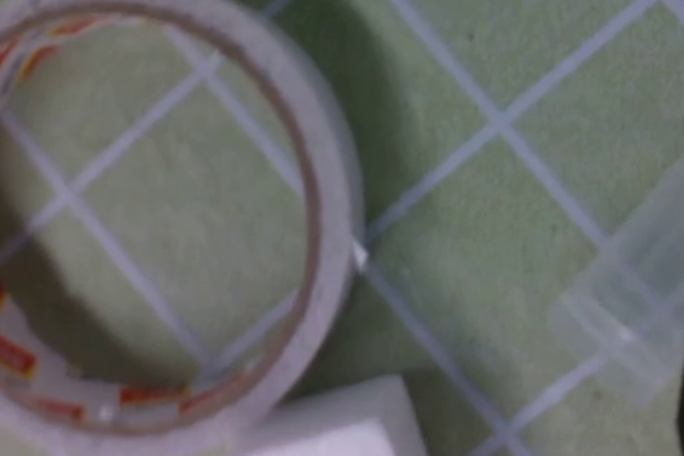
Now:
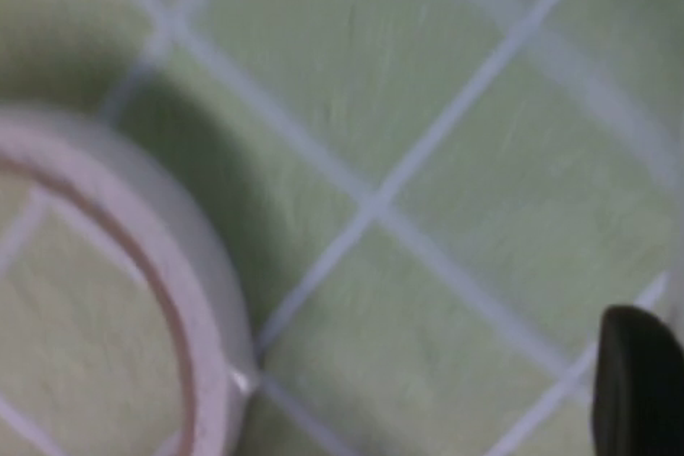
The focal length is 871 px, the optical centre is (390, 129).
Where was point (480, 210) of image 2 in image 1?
[600, 140]
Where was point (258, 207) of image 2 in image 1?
[392, 107]
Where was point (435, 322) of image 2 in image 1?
[539, 239]
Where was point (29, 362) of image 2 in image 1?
[158, 219]
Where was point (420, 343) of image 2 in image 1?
[521, 257]
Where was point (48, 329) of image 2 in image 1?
[180, 191]
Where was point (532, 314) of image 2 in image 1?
[632, 246]
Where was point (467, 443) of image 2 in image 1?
[550, 358]
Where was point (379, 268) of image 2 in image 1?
[495, 181]
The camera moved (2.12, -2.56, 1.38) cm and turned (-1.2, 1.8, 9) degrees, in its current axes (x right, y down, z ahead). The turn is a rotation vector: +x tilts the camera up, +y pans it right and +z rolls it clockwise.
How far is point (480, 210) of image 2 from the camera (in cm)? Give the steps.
Match in image 1: (600, 140)
Lens distortion: small
Without the rotation = (600, 140) rotated by (1.2, -1.8, -9) degrees = (569, 91)
Shift in y = 91 − 210 = -119 px
Pixels from centre = 91 − 129 = -38 px
Depth = (focal length × move down − pixels from centre × move ahead) ÷ shift = (871 × (-2.56) − (-38) × 1.38) ÷ (-119) = (-2229.76 − (-52.44)) ÷ (-119) = -2177.32 ÷ (-119) = 18.3 cm
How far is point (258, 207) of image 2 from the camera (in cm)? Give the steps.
Match in image 1: (392, 107)
Lens distortion: small
Without the rotation = (392, 107) rotated by (1.2, -1.8, -9) degrees = (360, 91)
Shift in y = 91 − 207 = -116 px
Pixels from centre = 91 − 129 = -38 px
Depth = (focal length × move down − pixels from centre × move ahead) ÷ shift = (871 × (-2.56) − (-38) × 1.38) ÷ (-116) = (-2229.76 − (-52.44)) ÷ (-116) = -2177.32 ÷ (-116) = 18.8 cm
